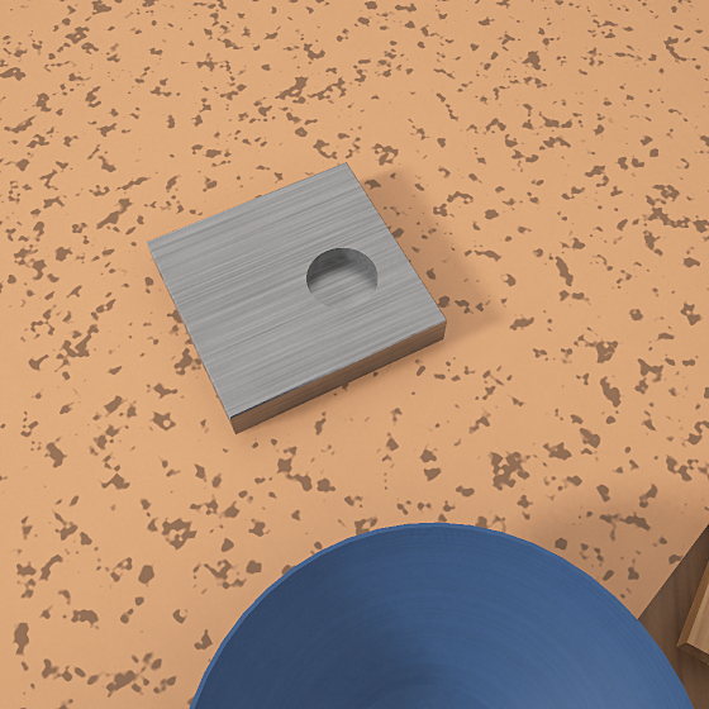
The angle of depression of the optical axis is 63°.
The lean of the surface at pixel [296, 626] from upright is 40°.
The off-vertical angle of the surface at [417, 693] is 90°.
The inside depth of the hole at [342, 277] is 0.3 inches.
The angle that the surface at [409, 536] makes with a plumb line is 25°.
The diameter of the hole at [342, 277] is 1.0 inches.
